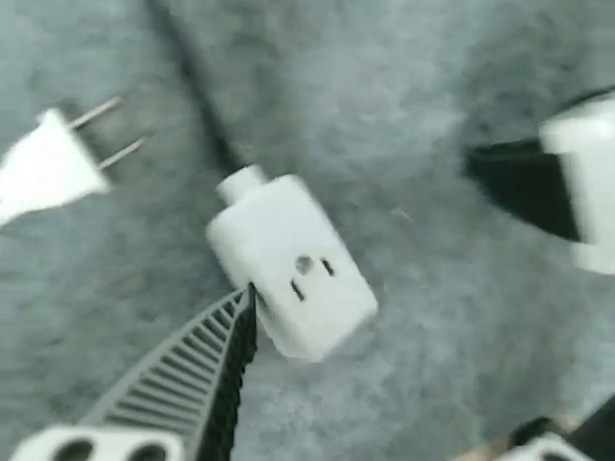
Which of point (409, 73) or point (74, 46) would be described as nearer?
point (74, 46)

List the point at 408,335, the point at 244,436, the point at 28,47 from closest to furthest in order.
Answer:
the point at 28,47, the point at 244,436, the point at 408,335

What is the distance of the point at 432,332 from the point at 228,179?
9.7cm

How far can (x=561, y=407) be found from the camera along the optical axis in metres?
0.186

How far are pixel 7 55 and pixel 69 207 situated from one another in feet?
0.146

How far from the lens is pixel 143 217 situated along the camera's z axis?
0.131m

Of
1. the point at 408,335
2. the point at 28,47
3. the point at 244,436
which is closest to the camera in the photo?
the point at 28,47

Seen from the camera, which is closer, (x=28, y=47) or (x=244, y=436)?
(x=28, y=47)

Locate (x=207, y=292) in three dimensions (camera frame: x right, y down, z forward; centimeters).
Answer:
(-3.1, 2.0, 13.7)

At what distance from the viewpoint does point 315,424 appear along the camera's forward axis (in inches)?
5.88

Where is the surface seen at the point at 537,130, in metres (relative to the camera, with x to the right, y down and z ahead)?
(0.096, -0.042, 0.180)

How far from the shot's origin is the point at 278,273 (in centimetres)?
12.2

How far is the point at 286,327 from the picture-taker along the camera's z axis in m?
0.123

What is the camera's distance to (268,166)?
0.469ft

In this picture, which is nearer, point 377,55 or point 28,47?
point 28,47

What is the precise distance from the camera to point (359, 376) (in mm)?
155

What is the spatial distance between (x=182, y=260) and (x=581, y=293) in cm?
16.8

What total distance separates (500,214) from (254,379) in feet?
0.374

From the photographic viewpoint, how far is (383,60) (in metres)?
0.156

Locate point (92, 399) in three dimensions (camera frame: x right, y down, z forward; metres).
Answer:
(-0.062, 0.049, 0.127)

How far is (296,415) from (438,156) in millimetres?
107

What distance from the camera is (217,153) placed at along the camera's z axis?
0.138 metres

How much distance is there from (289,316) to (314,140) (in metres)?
0.061
